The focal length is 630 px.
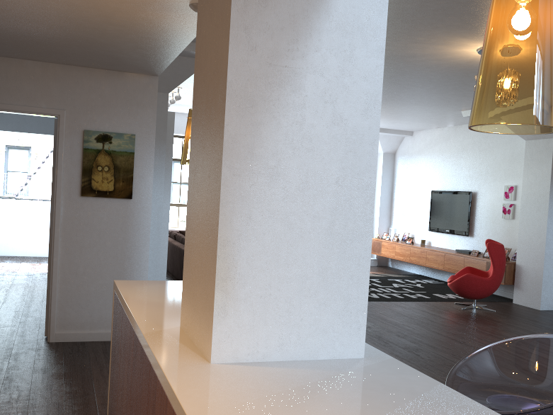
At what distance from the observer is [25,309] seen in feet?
23.4

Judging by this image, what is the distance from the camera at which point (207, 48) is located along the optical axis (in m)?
2.51

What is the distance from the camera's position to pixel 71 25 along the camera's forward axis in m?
4.24

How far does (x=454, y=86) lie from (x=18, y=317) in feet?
19.1

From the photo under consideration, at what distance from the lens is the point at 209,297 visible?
227cm

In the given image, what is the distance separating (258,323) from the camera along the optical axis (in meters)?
2.25

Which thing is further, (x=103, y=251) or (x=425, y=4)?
(x=103, y=251)

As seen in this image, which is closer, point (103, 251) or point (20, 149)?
point (103, 251)

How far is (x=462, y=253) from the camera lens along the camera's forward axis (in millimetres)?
11092

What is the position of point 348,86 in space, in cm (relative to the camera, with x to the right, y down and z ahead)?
(27, -45, 232)

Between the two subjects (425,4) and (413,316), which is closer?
(425,4)

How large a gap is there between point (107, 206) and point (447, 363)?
11.4ft

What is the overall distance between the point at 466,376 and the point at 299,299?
2.30 ft

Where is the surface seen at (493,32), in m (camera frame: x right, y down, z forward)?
(0.35, -0.28, 1.02)

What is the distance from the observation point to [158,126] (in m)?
7.25

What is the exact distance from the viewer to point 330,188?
2.32m

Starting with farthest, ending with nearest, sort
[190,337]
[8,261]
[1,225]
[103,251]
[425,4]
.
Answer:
[1,225]
[8,261]
[103,251]
[425,4]
[190,337]

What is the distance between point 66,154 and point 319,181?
13.2 feet

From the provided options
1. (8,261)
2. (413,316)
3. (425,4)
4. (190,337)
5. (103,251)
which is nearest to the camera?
(190,337)

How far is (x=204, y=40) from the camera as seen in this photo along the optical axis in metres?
2.57

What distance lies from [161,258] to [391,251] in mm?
6410

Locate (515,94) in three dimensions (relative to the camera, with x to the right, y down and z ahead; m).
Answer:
(0.38, -0.18, 0.98)

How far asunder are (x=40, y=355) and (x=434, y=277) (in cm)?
868
